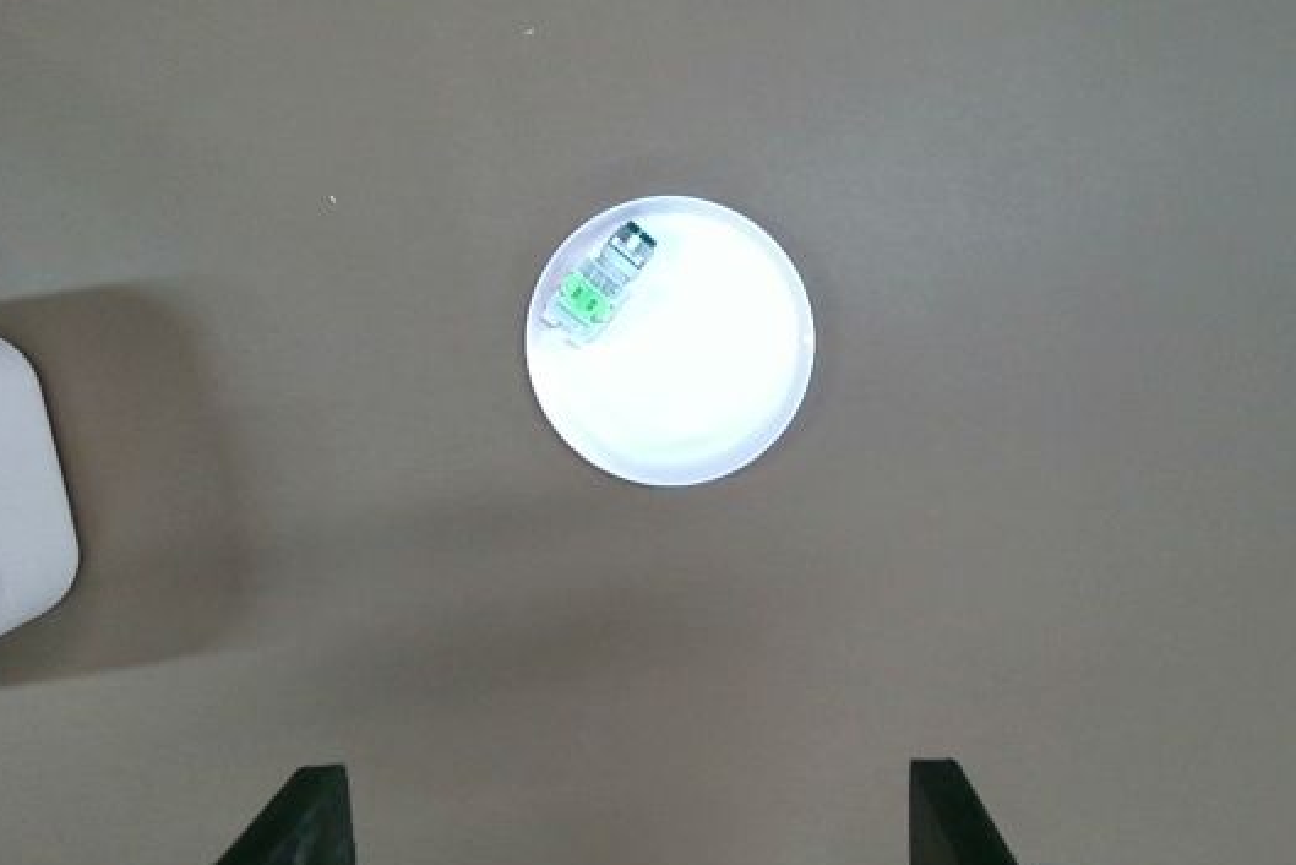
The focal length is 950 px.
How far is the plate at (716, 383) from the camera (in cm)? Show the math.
Real size ≈ 18.8 cm
Opposite edges: (525, 341), (817, 341)
Apparent size = 817 - 525 = 292 px
Distance from the camera = focal length × real size / apparent size = 950 × 18.8 / 292 = 61.2 cm
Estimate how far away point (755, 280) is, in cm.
61.3
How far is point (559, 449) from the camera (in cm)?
63.1
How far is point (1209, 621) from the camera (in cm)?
63.6
